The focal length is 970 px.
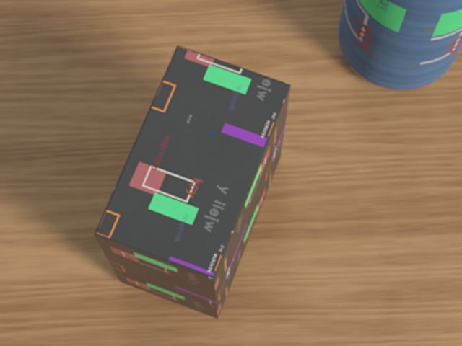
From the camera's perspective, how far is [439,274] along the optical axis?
395 mm

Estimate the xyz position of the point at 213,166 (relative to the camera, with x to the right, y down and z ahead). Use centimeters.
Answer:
(-0.6, -0.2, 32.7)

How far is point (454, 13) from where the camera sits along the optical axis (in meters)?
0.351

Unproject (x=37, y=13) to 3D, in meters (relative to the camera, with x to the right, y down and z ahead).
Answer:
(-0.087, -0.071, 0.433)

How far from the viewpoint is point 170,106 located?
33.4 cm

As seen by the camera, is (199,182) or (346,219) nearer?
(199,182)

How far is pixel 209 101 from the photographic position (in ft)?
1.098

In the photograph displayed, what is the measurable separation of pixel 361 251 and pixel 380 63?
78 mm

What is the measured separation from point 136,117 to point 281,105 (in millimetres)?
101

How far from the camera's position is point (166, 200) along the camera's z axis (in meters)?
0.324

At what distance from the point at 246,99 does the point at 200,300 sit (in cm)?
8.0

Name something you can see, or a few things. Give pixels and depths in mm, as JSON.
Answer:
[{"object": "box", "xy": [195, 181], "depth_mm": 326}]

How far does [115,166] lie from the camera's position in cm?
41.0

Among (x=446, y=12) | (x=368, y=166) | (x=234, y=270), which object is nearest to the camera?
(x=446, y=12)

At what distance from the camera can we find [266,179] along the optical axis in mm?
381

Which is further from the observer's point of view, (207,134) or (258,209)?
(258,209)

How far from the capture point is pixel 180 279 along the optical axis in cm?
33.8

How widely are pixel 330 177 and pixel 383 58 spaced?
2.17 inches
